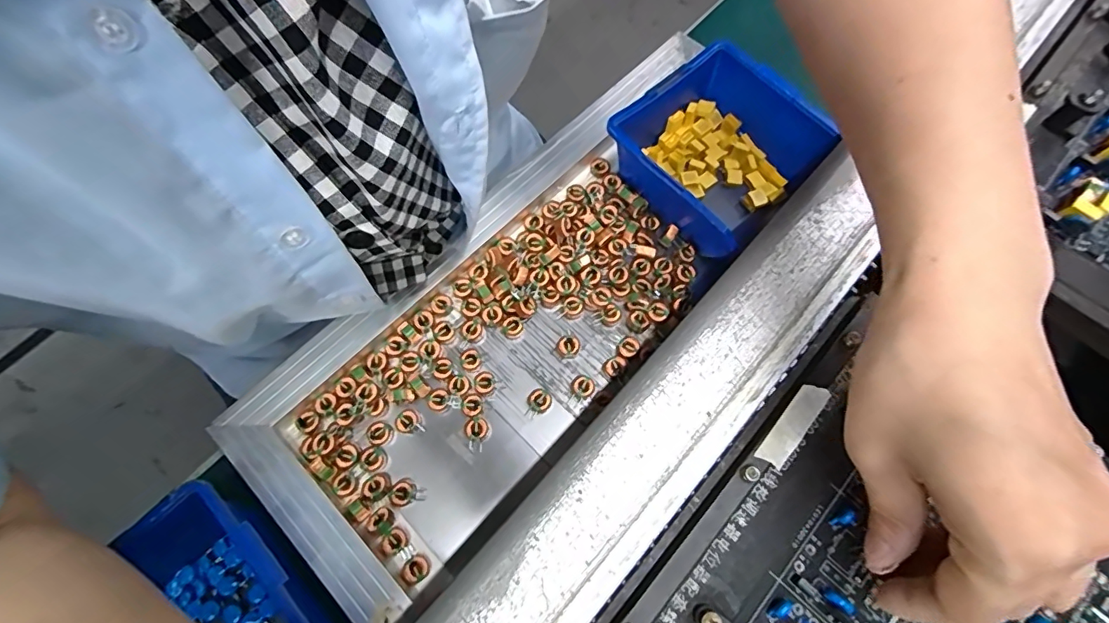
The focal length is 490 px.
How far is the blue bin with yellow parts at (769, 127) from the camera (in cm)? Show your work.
Endpoints: (838, 131), (692, 289)
True size ≈ 15.6 cm
Size in the image = √((838 - 692)² + (289 - 131)²) = 215 px
Depth = focal length × true size / size in the image = 490 × 15.6 / 215 = 35.6 cm
